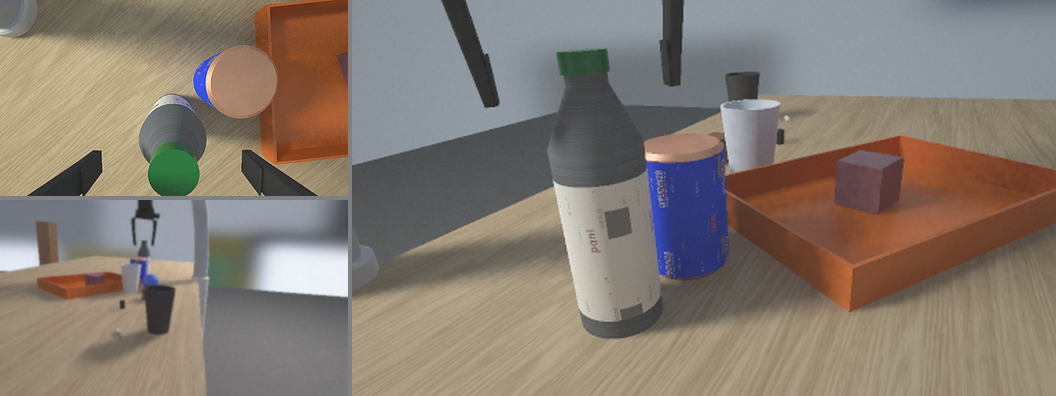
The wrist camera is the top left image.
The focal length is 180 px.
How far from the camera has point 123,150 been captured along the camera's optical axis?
0.297 m

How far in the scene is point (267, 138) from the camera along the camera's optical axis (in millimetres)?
278

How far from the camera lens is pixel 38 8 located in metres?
0.271

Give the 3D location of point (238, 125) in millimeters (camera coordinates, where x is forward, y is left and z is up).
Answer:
(296, -105, -46)

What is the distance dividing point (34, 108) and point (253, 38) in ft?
1.193

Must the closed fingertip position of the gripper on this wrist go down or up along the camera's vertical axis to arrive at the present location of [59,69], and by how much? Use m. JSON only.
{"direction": "up", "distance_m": 0.090}

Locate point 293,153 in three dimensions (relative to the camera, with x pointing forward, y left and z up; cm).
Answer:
(28.5, -19.0, -8.8)

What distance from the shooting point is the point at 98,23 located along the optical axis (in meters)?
0.274

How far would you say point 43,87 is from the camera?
0.284 meters

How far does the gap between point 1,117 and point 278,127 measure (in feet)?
1.465

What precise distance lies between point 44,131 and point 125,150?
5.24 inches

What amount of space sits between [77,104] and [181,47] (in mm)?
189

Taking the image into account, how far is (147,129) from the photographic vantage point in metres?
0.147

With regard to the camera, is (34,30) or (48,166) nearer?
(34,30)

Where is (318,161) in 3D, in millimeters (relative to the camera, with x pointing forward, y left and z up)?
(305, -245, -108)

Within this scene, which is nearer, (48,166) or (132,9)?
(132,9)

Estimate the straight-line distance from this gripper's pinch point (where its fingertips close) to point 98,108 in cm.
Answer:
20.2

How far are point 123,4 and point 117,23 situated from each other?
1.19 inches

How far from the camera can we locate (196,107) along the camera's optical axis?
0.955ft

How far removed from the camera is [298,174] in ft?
1.007

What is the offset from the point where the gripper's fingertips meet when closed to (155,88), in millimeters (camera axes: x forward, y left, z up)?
(157, 28, 60)

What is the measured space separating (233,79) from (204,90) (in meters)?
0.033

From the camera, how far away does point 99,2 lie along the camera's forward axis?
271 mm
